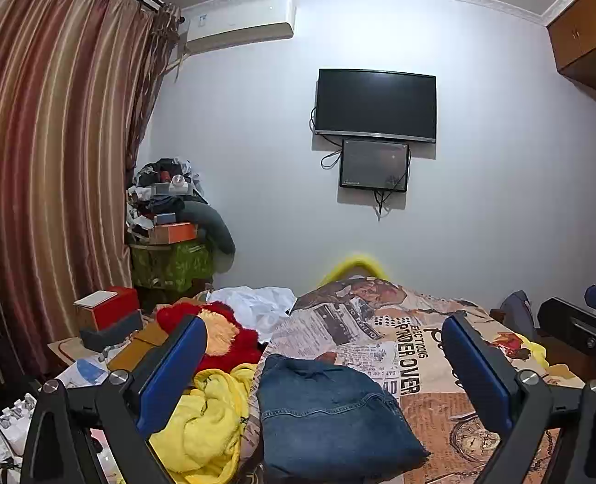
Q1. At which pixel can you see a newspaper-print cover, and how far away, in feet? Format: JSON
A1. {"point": [416, 355], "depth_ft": 2.0}

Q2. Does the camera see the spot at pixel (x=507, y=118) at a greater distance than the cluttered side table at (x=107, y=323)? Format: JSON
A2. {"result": true}

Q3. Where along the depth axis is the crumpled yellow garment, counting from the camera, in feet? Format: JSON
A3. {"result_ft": 1.2}

